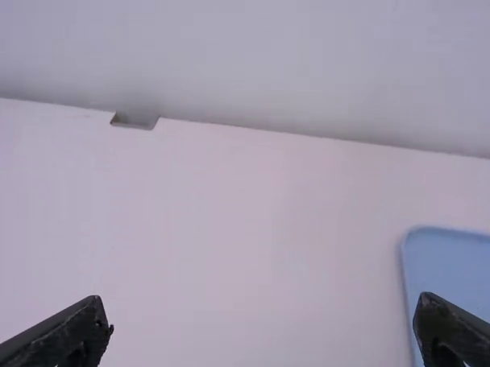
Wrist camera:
How much more must the gripper move forward for its fingers to be level with the blue tray at (467, 266)? Use cm. Reply in plain English.
19.3 centimetres ahead.

Checking alignment with the blue tray at (467, 266): does the arm go left or right? Reply in plain English.
I'm going with right.

